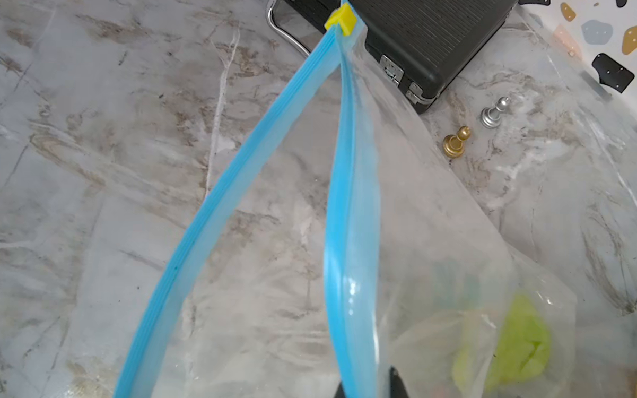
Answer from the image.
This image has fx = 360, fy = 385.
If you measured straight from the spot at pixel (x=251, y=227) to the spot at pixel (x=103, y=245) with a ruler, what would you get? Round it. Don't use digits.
five inches
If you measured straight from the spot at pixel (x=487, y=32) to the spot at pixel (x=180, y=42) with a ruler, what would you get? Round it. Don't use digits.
thirteen inches
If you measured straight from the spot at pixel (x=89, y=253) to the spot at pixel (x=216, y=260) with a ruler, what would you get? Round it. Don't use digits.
four inches
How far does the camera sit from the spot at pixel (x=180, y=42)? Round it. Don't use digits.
sixteen inches
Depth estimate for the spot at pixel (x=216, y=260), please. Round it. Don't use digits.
thirteen inches
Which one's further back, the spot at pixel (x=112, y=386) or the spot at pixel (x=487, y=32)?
the spot at pixel (x=487, y=32)
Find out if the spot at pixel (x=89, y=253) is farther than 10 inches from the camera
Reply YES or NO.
YES
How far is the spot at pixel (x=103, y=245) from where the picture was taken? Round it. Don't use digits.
thirteen inches
